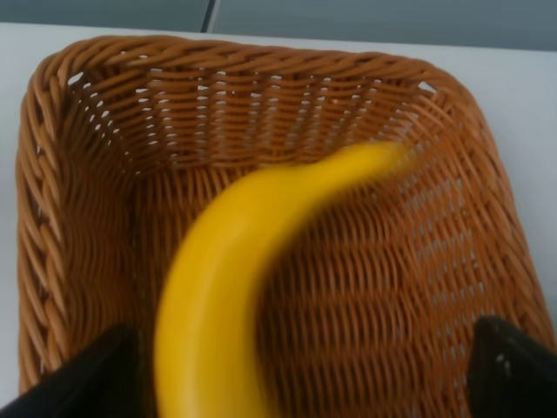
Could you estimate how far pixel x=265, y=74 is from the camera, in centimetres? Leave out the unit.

21.6

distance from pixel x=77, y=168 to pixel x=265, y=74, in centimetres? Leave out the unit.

8.3

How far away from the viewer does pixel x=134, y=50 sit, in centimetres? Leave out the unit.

19.9

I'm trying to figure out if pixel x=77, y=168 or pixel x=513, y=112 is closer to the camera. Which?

pixel x=77, y=168

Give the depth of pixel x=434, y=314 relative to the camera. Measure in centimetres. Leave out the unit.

24.3

